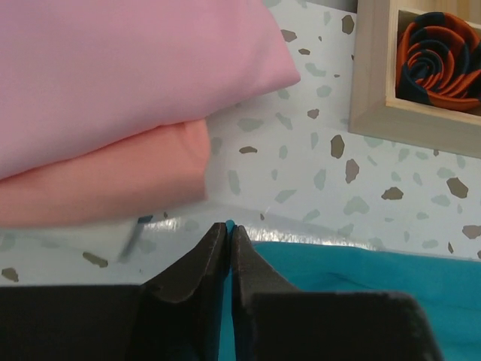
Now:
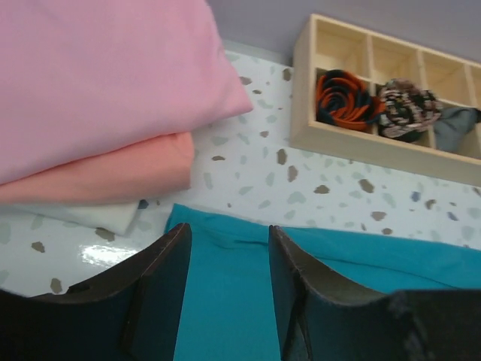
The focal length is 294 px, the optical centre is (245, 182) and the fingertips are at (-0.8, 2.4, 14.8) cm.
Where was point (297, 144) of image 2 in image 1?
[360, 129]
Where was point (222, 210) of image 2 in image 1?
[253, 224]
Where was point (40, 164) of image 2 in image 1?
out of view
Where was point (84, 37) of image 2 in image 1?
out of view
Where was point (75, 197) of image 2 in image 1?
[41, 219]
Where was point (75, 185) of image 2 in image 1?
[39, 202]
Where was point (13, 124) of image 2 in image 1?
out of view
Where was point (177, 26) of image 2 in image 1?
out of view
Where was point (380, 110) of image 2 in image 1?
out of view
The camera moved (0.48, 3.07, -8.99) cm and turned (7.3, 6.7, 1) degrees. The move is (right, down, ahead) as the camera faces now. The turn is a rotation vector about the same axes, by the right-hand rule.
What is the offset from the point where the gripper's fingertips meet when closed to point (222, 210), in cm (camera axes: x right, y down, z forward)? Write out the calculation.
Same point in image 1: (253, 224)
Lens distortion: small
Without the rotation = (253, 224) rotated by (-7.3, -6.7, -1) degrees = (219, 264)
Parallax in y = 264 - 210 = 54 px
Pixels from centre = 264 - 182 = 82 px
Depth = (focal length · move down - pixels from centre · move ahead) / parallax = (294 · 3.07 - 82 · (-8.99)) / 54 = (902.58 - (-737.18)) / 54 = 1639.76 / 54 = 30.4 cm
Right of the camera = (x - centre x) · depth / focal length = (222 - 245) · 30.4 / 294 = -2.4 cm
Down from the camera = (y - centre y) · depth / focal length = (210 - 182) · 30.4 / 294 = 2.9 cm
Offset = (right, down, depth) - fingertips = (-2.4, 2.9, 30.4) - (-0.8, 2.4, 14.8) = (-1.6, 0.5, 15.6) cm
Between the fingers? no
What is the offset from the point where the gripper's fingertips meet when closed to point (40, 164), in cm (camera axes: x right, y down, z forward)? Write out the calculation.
Same point in image 1: out of view, so can't triangulate
Depth ≈ 21.8 cm
Right of the camera ≈ -15.4 cm
Down from the camera ≈ -1.4 cm
Offset = (right, down, depth) - fingertips = (-15.4, -1.4, 21.8) - (-0.8, 2.4, 14.8) = (-14.6, -3.8, 7.0) cm
Between the fingers? no
